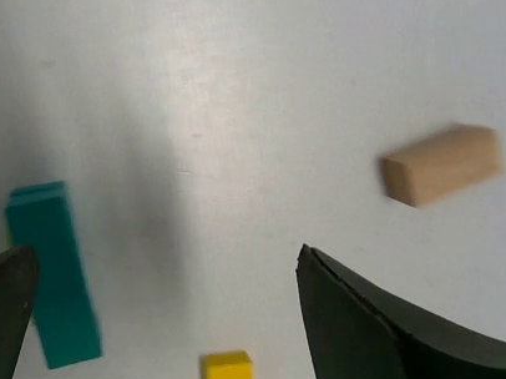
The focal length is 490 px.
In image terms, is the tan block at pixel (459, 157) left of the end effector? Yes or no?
No
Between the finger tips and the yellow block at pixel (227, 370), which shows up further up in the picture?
The finger tips
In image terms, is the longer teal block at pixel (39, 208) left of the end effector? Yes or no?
Yes
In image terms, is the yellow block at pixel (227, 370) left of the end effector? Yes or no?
No
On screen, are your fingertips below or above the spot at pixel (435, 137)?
Below
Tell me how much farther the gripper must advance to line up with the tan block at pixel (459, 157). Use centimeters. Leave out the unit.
8.7
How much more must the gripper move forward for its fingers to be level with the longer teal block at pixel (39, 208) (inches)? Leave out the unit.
1.6
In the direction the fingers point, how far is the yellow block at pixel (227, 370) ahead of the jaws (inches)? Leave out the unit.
0.5
